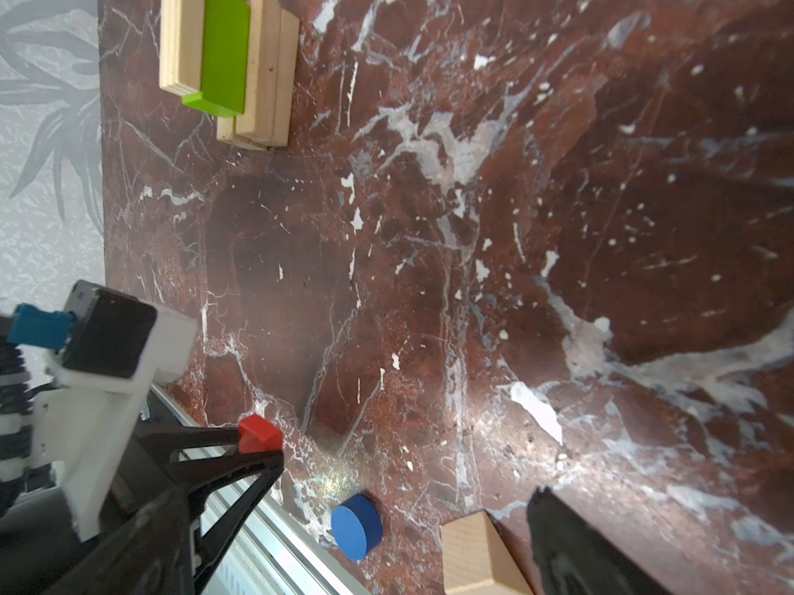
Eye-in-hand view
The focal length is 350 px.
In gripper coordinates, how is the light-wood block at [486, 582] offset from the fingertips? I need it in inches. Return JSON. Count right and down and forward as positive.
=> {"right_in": 2.3, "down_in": 3.1, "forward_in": 0.8}
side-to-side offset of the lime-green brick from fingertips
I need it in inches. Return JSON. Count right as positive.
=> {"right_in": -3.2}
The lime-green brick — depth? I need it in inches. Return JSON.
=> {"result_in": 8.7}
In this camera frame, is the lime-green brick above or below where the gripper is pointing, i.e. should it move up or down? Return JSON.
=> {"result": "up"}
